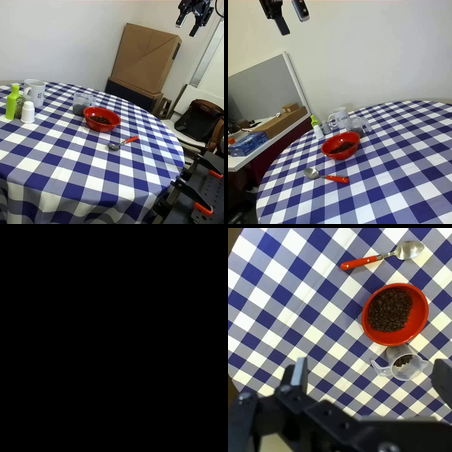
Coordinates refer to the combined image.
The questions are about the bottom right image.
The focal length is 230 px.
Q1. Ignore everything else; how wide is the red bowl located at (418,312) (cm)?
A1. Approx. 16.5 cm.

